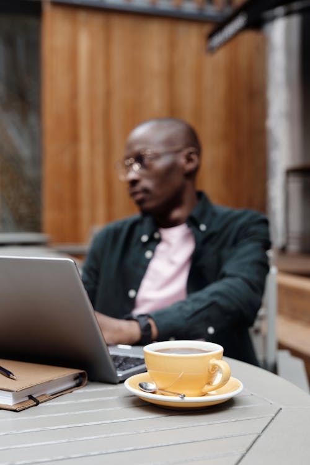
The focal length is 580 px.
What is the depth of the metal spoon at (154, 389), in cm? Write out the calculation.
Opposite edges: (138, 385), (185, 395)
Physical span parallel to the image plane ≈ 6.5 cm
Apparent span = √((185 − 138)² + (395 − 385)²) = 48 px
Distance = focal length × physical span ÷ apparent span = 580 × 6.5 ÷ 48 = 78.5 cm
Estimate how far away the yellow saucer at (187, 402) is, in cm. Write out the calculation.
Opposite edges: (124, 386), (242, 391)
Physical span parallel to the image plane ≈ 15.3 cm
Apparent span = √((242 − 124)² + (391 − 386)²) = 118 px
Distance = focal length × physical span ÷ apparent span = 580 × 15.3 ÷ 118 = 75.2 cm
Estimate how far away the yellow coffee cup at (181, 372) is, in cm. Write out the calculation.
Opposite edges: (146, 368), (230, 368)
Physical span parallel to the image plane ≈ 11.0 cm
Apparent span = 230 − 146 = 84 px
Distance = focal length × physical span ÷ apparent span = 580 × 11.0 ÷ 84 = 76.0 cm
